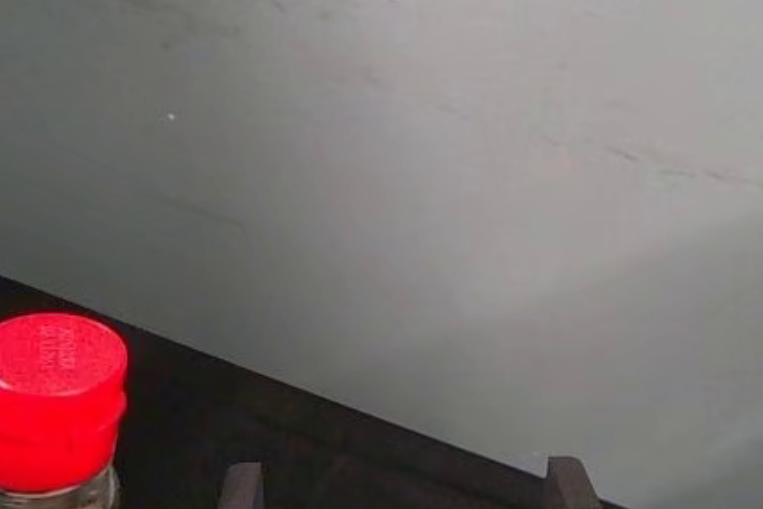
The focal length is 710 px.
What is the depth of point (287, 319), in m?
0.750
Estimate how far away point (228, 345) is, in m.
0.777
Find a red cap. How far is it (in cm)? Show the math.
Location: (47, 373)
Opposite edges: (41, 491), (51, 314)
Apparent size = √((51 - 41)² + (491 - 314)²) = 177 px
Actual size ≈ 3.5 cm
Distance from the camera = focal length · actual size / apparent size = 710 · 3.5 / 177 = 14.0 cm
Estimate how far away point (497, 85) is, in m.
0.619
